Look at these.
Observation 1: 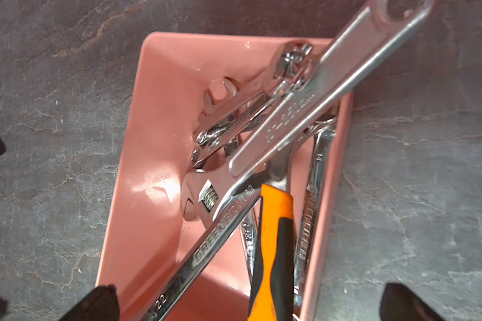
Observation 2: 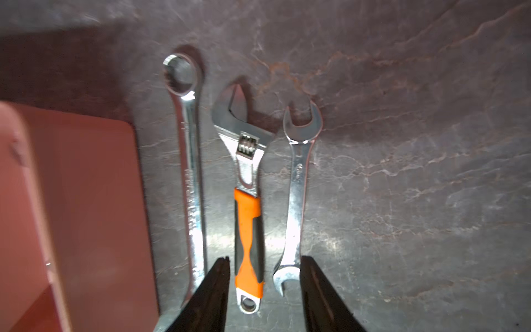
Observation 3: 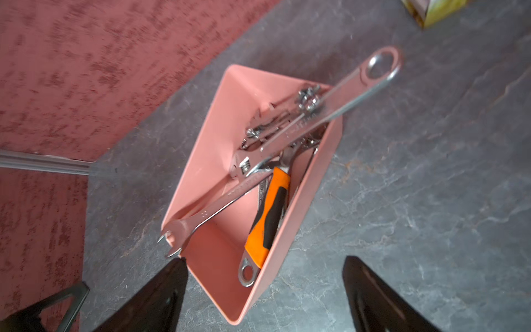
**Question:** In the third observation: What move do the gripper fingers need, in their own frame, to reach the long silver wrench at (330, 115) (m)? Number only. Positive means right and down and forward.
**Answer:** 0.059, -0.050, 0.101

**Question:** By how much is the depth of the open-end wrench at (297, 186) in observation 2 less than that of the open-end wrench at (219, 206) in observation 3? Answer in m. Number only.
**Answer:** 0.072

